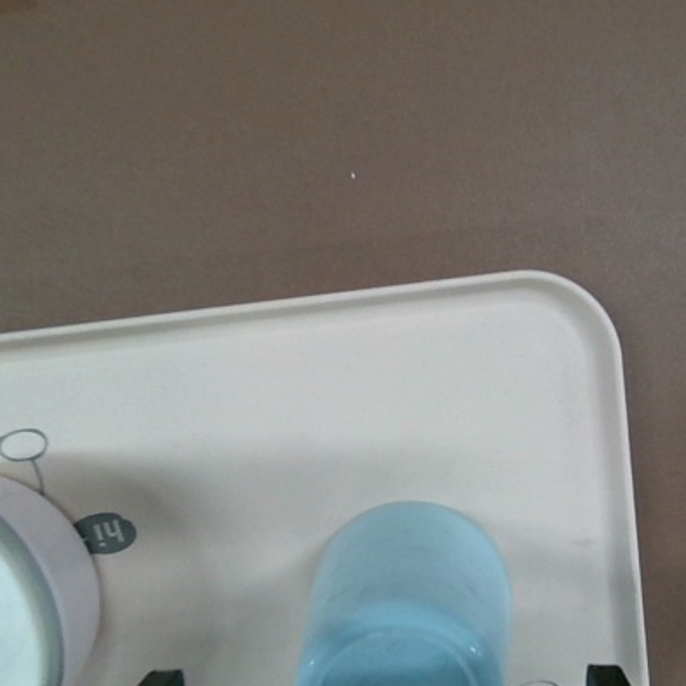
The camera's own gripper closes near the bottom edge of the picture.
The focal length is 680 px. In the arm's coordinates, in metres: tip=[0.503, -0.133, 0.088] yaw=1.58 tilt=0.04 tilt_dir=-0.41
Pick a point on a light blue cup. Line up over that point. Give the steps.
Light blue cup: at (401, 653)
Spot straight below the gripper: (389, 680)
Offset right in the image ≈ 0.003 m
Offset up in the image ≈ 0.007 m
Image right, in the arm's axes = (cos(yaw), sin(yaw)) = (cos(1.58), sin(1.58)) = (-0.009, 1.000)
Image up, in the arm's axes = (-sin(yaw), cos(yaw)) = (-1.000, -0.009)
Move = offset right × image right + offset up × image up = 0.003 × (-0.009, 1.000) + 0.007 × (-1.000, -0.009) = (-0.007, 0.003) m
New position = tip + move = (0.503, -0.133) + (-0.007, 0.003) = (0.496, -0.130) m
Distance to move = √((-0.007)² + 0.003²) = 0.008 m
Lined up before the move (within 0.02 m)? 0.008 < 0.02, so yes
